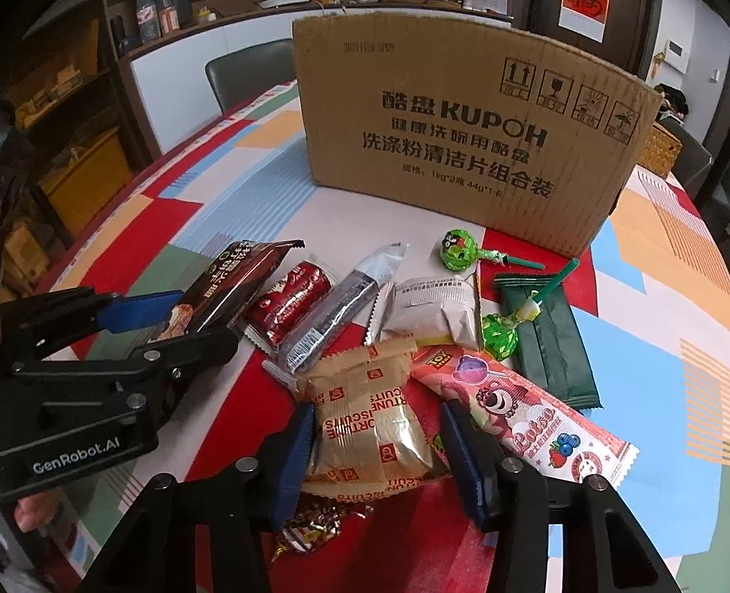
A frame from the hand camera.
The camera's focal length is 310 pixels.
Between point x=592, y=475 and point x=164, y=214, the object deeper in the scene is point x=164, y=214.
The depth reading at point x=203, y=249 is 223 millimetres.
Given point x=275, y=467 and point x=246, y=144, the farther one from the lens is point x=246, y=144.
